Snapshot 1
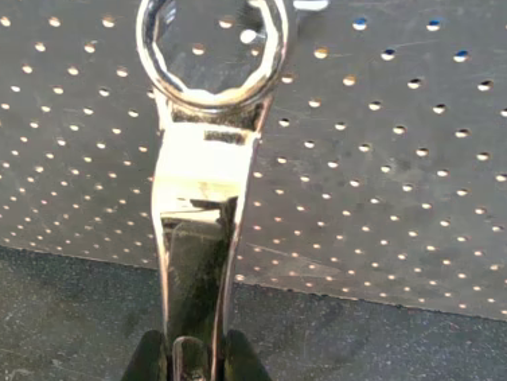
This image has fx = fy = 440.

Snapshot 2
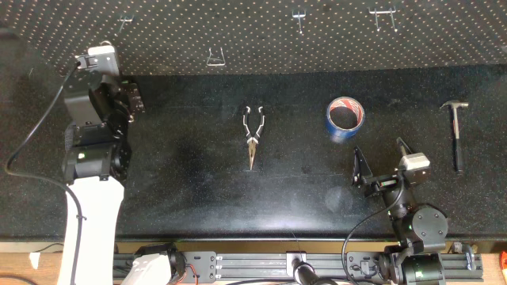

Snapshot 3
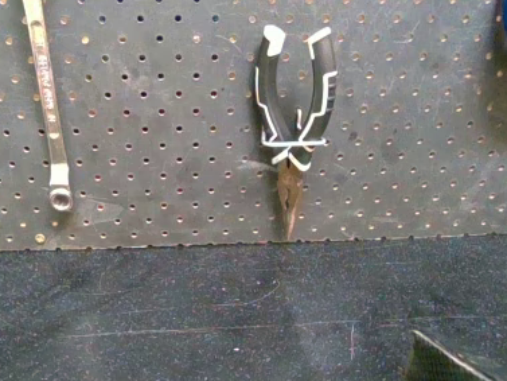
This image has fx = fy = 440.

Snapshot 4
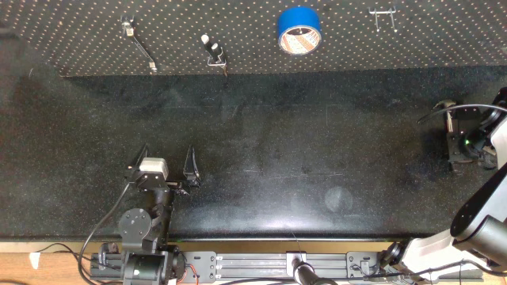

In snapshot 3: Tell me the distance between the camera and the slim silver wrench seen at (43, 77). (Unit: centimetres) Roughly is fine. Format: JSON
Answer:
{"estimate_cm": 29}
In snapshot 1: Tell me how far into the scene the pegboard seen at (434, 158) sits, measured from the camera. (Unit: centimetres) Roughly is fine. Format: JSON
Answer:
{"estimate_cm": 22}
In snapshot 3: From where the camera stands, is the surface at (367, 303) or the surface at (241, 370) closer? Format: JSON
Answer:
{"estimate": "surface at (241, 370)"}
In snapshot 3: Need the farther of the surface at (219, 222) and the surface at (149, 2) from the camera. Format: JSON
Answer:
{"estimate": "surface at (219, 222)"}
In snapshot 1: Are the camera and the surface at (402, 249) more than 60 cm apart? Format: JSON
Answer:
{"estimate": false}
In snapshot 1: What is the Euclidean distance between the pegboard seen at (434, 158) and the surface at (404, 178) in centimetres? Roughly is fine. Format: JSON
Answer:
{"estimate_cm": 2}
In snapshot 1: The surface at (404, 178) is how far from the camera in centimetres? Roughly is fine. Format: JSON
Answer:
{"estimate_cm": 24}
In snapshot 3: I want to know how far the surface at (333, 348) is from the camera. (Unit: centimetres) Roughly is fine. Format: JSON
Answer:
{"estimate_cm": 29}
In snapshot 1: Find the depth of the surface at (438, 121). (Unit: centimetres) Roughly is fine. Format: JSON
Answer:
{"estimate_cm": 21}
